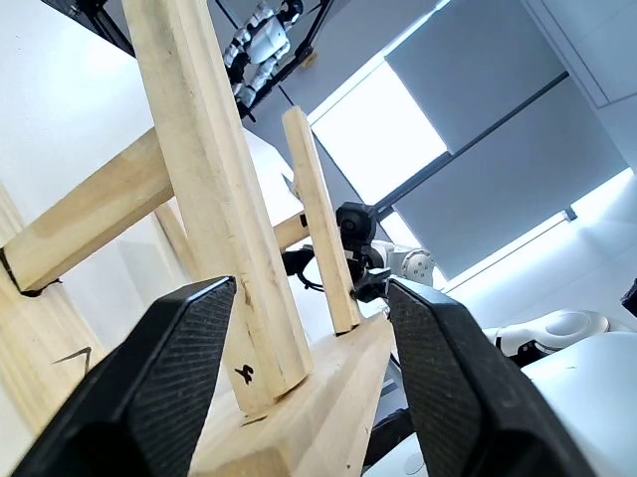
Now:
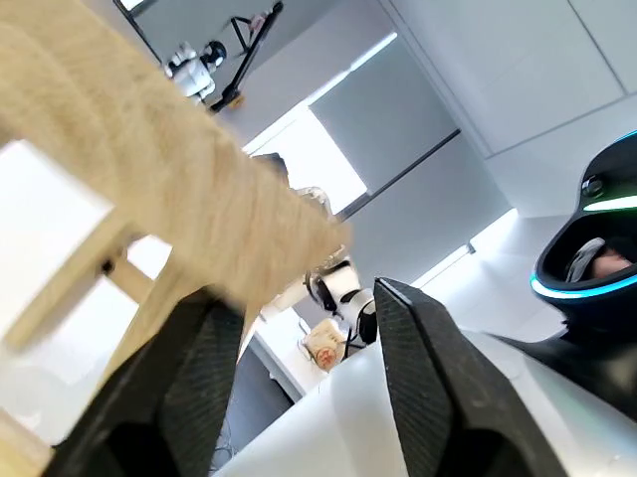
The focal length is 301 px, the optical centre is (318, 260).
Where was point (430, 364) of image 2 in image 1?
on the gripper
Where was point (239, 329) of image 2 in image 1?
on the gripper
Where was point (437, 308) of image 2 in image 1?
on the gripper
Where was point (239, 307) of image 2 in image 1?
on the gripper
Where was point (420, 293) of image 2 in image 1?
on the gripper
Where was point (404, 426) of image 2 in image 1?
on the gripper
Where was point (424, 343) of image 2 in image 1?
on the gripper
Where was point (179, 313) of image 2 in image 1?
on the gripper
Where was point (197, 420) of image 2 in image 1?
on the gripper
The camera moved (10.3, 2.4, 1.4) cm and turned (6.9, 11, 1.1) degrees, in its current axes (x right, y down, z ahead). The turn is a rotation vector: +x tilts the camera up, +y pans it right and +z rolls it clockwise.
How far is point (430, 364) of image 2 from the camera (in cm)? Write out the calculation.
Match in image 1: it moves with the camera, so can't triangulate
Depth ≈ 6.1 cm
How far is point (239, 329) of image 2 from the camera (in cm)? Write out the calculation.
Match in image 1: it moves with the camera, so can't triangulate
Depth ≈ 8.2 cm
